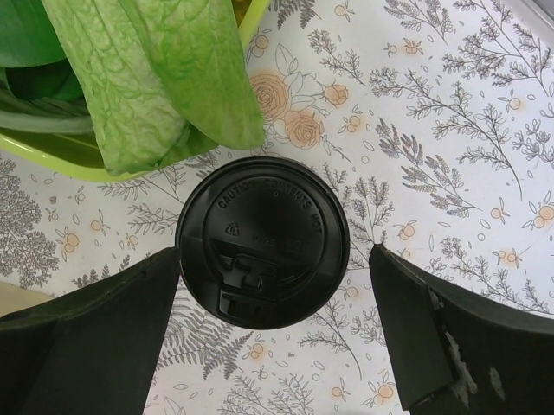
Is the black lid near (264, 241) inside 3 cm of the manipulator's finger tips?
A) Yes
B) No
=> A
